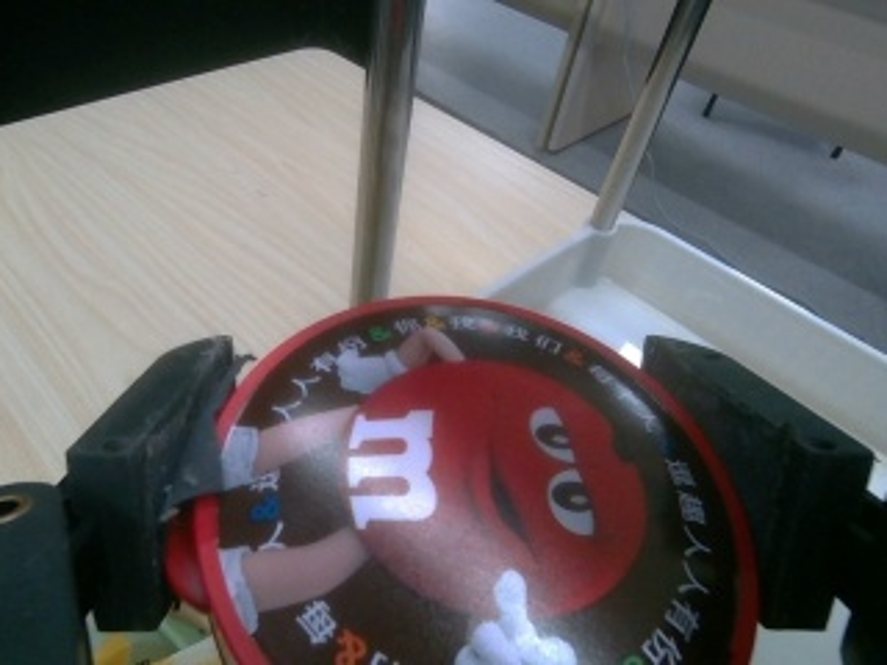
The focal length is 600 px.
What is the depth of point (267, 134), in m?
0.472
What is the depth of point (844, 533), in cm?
6.8
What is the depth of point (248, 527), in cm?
7.0
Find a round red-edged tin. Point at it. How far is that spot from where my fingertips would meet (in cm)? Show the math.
Where the fingertips would meet: at (429, 367), depth ≈ 11.2 cm
Round red-edged tin: at (486, 508), depth ≈ 7.3 cm
Ahead = object depth − fingertip depth = 7.3 − 11.2 = -3.9 cm
Right of the fingertips ≈ 0.4 cm
Down from the fingertips ≈ 1.5 cm
Straight-line distance = √(ahead² + right² + down²) = √((-3.9)² + 0.4² + 1.5²) = 4.2 cm
